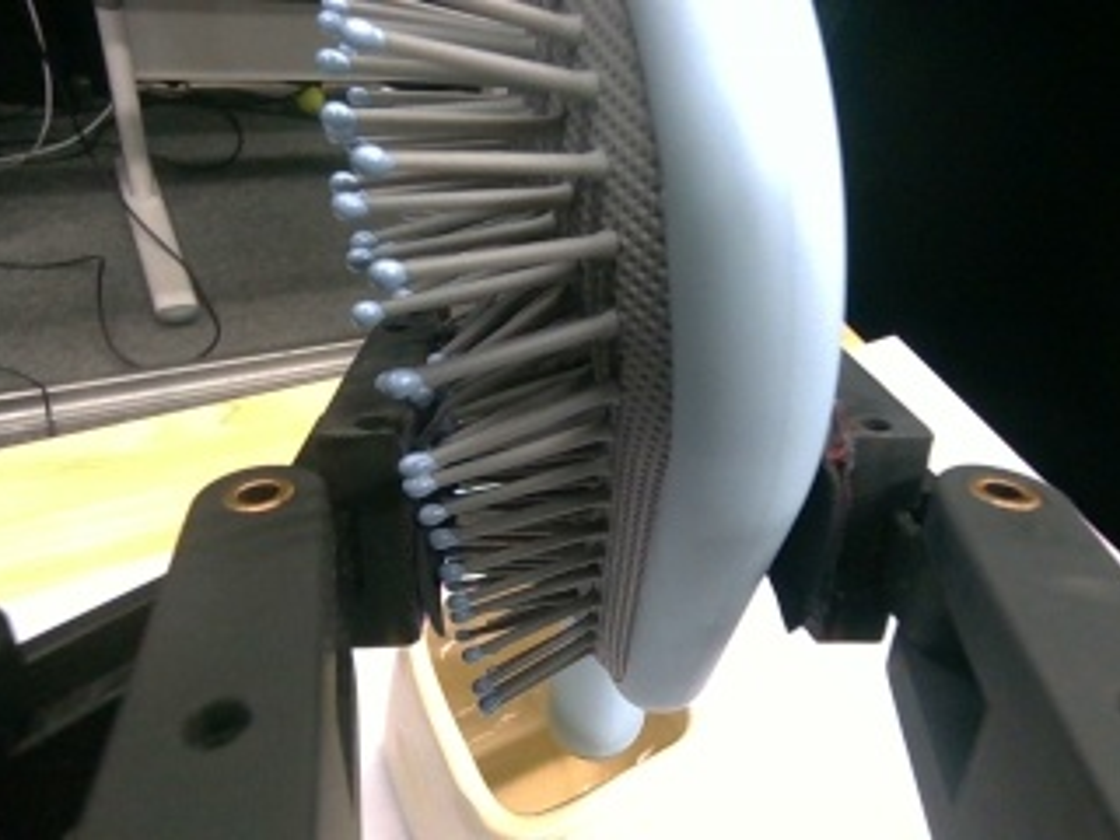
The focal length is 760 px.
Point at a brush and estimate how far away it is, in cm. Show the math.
Pixel: (586, 197)
Opposite edges: (379, 378), (834, 378)
Apparent span = 834 − 379 = 455 px
Real span ≈ 4.7 cm
Distance = focal length × real span / apparent span = 760 × 4.7 / 455 = 7.9 cm
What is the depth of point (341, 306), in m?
1.481
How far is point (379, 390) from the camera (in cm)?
8.6
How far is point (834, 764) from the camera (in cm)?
34.7
